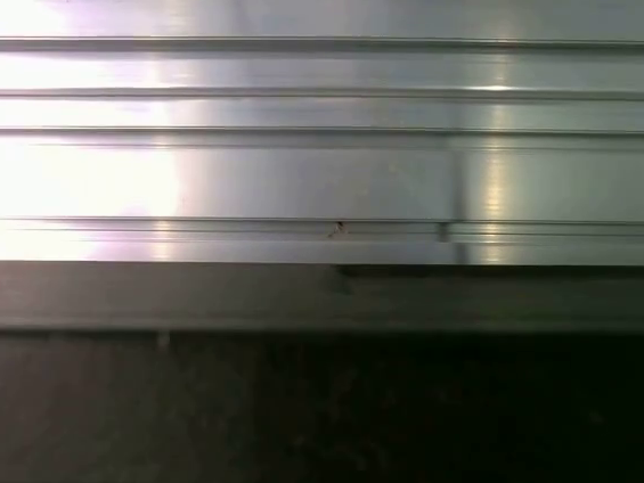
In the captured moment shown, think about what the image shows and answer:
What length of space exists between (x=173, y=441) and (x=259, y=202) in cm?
11.6

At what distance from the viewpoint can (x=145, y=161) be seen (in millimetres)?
216

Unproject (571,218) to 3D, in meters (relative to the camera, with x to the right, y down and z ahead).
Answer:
(0.123, -0.012, 0.218)

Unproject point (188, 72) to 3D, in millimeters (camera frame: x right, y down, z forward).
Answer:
(-59, -75, 201)

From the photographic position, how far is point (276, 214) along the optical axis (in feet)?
0.732

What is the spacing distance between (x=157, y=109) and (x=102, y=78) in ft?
0.090

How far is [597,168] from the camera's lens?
0.213m

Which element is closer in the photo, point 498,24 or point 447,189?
point 498,24

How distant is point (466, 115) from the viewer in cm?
20.9

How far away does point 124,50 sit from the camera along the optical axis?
0.653ft

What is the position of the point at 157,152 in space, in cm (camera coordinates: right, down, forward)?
(-7.8, -4.2, 21.5)

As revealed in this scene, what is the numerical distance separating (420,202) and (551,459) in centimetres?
13.0

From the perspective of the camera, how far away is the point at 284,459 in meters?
0.199

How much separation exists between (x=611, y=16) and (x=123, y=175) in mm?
233

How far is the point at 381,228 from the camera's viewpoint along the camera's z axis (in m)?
0.220

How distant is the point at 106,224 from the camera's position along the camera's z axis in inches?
9.05

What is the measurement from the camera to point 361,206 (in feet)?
0.730

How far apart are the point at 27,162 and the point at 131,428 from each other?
135mm

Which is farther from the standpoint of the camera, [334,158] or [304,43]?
[334,158]

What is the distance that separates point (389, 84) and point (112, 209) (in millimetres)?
148

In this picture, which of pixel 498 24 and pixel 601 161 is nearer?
pixel 498 24
